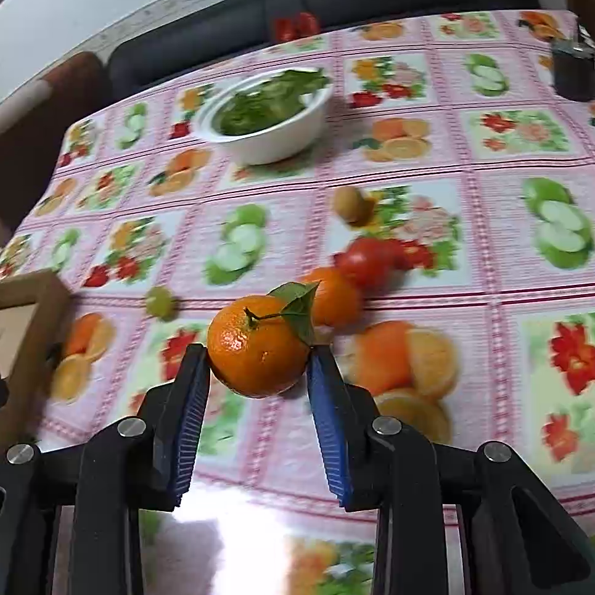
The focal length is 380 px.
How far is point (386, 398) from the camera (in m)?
0.179
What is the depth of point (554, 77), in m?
0.282
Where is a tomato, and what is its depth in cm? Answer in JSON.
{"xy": [367, 259], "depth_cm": 21.6}
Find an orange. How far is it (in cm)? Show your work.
Location: (257, 360)
Opposite edges: (231, 303), (278, 392)
Apparent size = √((278 - 231)² + (392 - 303)²) = 101 px
True size ≈ 3.4 cm
Depth = focal length · true size / apparent size = 380 · 3.4 / 101 = 12.8 cm
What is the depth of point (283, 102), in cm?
34.4
